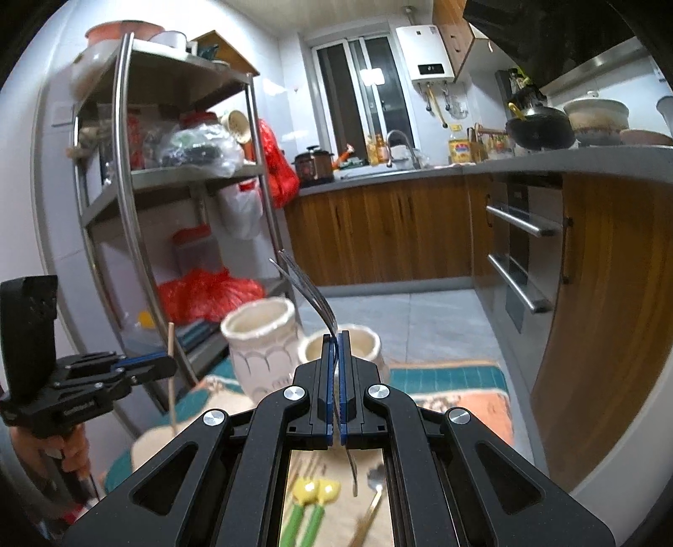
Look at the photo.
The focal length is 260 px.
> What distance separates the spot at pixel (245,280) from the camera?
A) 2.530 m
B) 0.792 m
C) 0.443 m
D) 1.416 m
B)
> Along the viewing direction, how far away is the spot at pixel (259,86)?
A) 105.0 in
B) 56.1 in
B)
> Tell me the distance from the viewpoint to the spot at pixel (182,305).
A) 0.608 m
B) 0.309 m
A)
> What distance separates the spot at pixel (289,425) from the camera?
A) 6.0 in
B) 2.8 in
B)
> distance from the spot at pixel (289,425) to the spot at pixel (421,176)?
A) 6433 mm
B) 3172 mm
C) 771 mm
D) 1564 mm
D)
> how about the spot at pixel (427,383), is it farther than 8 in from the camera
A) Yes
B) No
A)
